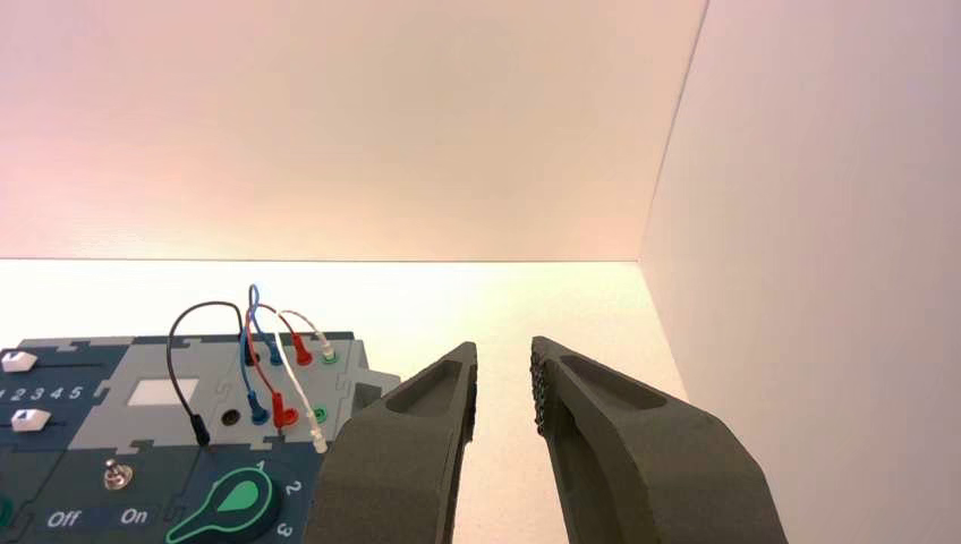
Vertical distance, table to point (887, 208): 27.0 cm.
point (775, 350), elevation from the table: 13.3 cm.
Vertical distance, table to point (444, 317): 0.0 cm.
